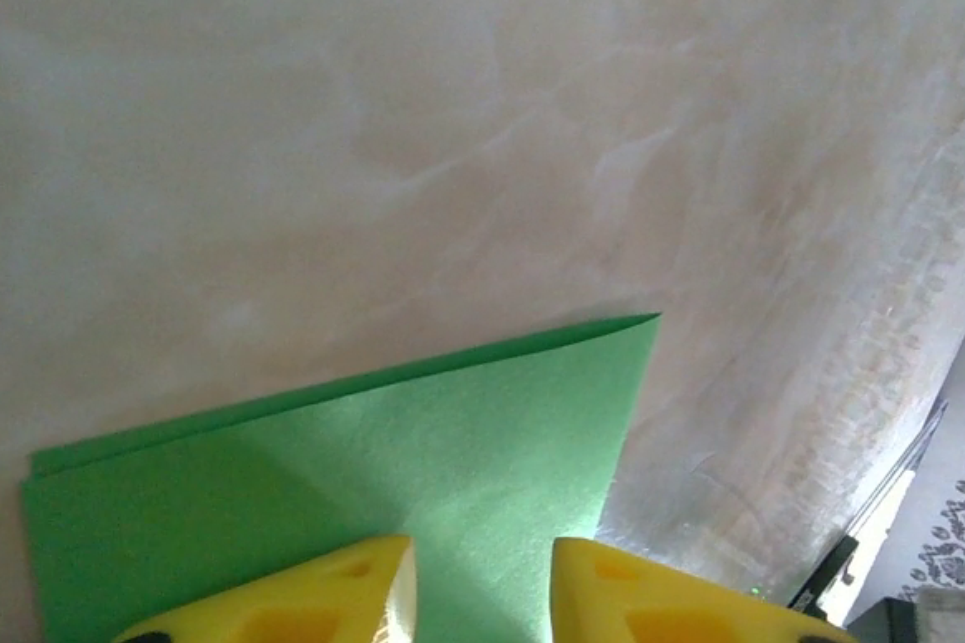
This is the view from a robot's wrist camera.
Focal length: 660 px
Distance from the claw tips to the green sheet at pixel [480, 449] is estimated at 17 mm.
